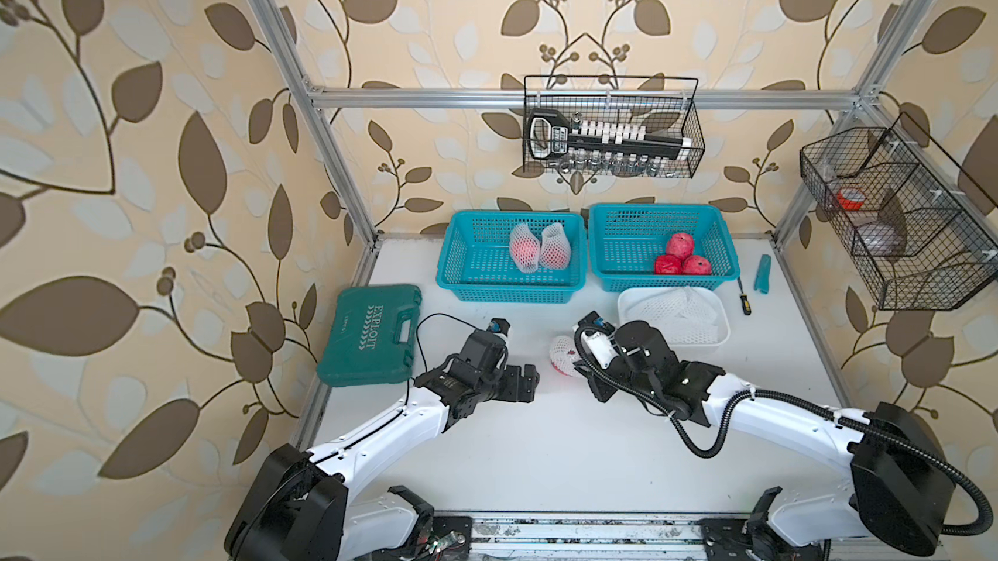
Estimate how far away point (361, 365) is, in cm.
94.3
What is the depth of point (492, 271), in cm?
115.2
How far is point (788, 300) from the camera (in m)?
1.088
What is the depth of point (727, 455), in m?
0.733
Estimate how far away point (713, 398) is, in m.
0.568
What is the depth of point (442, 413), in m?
0.577
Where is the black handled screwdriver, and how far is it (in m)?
(747, 307), 1.062 m
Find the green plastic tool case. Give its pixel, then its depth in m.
(372, 337), 0.965 m
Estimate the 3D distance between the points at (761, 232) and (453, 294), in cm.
89.6
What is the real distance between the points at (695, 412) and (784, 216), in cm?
83.9
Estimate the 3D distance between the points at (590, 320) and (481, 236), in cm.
56.5
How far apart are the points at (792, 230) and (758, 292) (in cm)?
25.7
